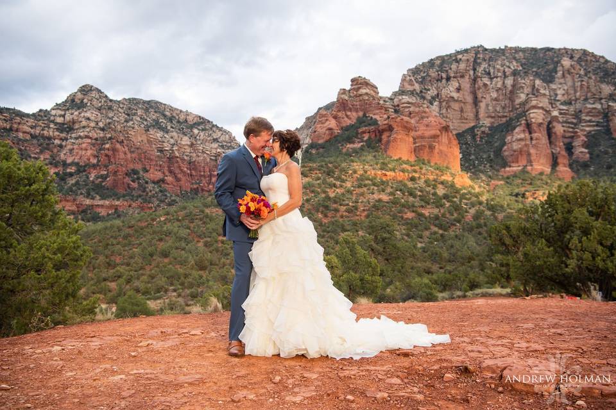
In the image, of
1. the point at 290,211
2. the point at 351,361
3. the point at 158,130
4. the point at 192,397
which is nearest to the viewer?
the point at 192,397

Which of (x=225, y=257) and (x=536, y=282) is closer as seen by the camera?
(x=536, y=282)

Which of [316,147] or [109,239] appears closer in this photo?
[109,239]

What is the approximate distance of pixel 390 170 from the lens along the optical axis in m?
41.5

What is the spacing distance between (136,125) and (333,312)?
70.8 metres

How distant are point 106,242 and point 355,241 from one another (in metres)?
18.6

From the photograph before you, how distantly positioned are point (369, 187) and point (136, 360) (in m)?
34.2

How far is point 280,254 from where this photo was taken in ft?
12.5

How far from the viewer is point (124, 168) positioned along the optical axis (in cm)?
5809

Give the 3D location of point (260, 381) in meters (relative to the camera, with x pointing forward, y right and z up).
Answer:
(2.89, -0.38, -1.41)

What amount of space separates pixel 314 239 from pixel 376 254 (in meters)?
18.6

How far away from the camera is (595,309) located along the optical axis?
580cm

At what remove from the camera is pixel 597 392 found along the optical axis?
7.53ft

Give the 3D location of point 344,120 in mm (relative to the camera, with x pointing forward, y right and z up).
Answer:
(58438, 5821, 13652)

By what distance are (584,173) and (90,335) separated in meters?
68.4

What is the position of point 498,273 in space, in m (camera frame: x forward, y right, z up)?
(14.75, 7.74, -2.77)

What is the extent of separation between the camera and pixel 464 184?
4425 centimetres

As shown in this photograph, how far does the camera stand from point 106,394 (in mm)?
2646

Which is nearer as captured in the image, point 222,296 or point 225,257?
point 222,296

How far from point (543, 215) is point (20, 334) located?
14.6 meters

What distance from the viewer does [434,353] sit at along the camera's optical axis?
3.50 metres

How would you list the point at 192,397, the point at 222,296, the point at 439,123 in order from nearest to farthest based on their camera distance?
1. the point at 192,397
2. the point at 222,296
3. the point at 439,123

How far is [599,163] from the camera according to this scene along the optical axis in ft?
189
